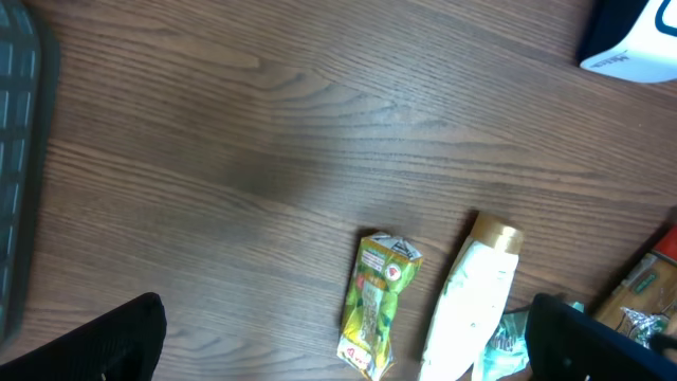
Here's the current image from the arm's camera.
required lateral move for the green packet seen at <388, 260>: right
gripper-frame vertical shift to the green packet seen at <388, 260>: down 0.118 m
